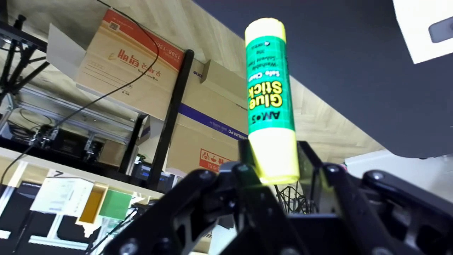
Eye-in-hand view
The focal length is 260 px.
Q1. Please work out how wide the green-and-yellow cylindrical glue stick is. Report lengths in mm. Reply in plain English.
A1. Just about 27 mm.

Q2. I want to know how far the green-and-yellow cylindrical glue stick is from the camera. Report lengths in mm. Reply in plain English.
A2. The camera is 154 mm from the green-and-yellow cylindrical glue stick.

